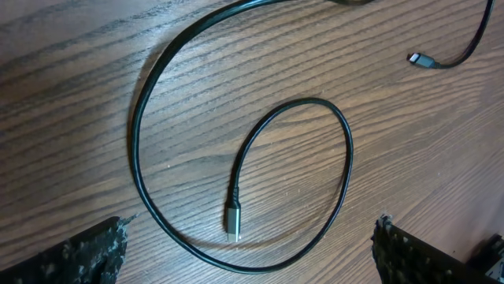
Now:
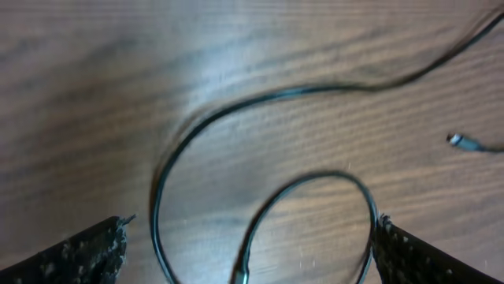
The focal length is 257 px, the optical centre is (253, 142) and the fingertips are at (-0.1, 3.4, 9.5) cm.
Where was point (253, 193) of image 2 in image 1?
[233, 127]
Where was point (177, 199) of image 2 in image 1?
[156, 140]
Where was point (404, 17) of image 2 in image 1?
out of view
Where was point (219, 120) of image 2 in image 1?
[188, 45]
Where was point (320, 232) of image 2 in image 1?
[301, 160]
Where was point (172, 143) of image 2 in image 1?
[140, 79]
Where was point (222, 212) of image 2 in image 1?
[205, 151]
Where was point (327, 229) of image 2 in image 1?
[308, 156]
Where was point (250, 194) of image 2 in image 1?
[230, 129]
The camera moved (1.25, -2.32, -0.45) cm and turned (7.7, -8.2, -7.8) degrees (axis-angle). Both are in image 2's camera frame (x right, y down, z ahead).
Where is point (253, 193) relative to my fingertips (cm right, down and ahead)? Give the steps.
Match in image 1: (233, 127)
Lens distortion: small
Corrected for the turn = (233, 127) rotated by (-7.7, 8.2, 7.8) degrees = (270, 161)
Disparity in y = 161 - 193 = -32 px
Pixels from centre = 161 - 142 = 19 px
Depth = (focal length * move down - pixels from centre * move ahead) / disparity = (257 * (-2.32) - 19 * (-0.45)) / (-32) = (-596.24 - (-8.55)) / (-32) = -587.69 / (-32) = 18.4 cm
Right of the camera = (x - centre x) * depth / focal length = (253 - 253) * 18.4 / 257 = 0.0 cm
Down from the camera = (y - centre y) * depth / focal length = (193 - 142) * 18.4 / 257 = 3.7 cm
From the fingertips = (right, down, depth) - fingertips = (0.0, 3.7, 18.4) - (-0.1, 3.4, 9.5) = (0.1, 0.3, 8.9) cm
If I closed now, would that point be between the fingertips? no
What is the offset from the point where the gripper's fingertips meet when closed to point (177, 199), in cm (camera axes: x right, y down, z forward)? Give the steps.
Match in image 1: (156, 140)
Lens distortion: small
Corrected for the turn = (156, 140) rotated by (-7.7, 8.2, 7.8) degrees = (195, 164)
Disparity in y = 164 - 199 = -35 px
Pixels from centre = 164 - 142 = 22 px
Depth = (focal length * move down - pixels from centre * move ahead) / disparity = (257 * (-2.32) - 22 * (-0.45)) / (-35) = (-596.24 - (-9.9)) / (-35) = -586.34 / (-35) = 16.8 cm
Right of the camera = (x - centre x) * depth / focal length = (177 - 253) * 16.8 / 257 = -5.0 cm
Down from the camera = (y - centre y) * depth / focal length = (199 - 142) * 16.8 / 257 = 3.7 cm
From the fingertips = (right, down, depth) - fingertips = (-5.0, 3.7, 16.8) - (-0.1, 3.4, 9.5) = (-4.9, 0.3, 7.3) cm
If I closed now, would that point be between the fingertips? no
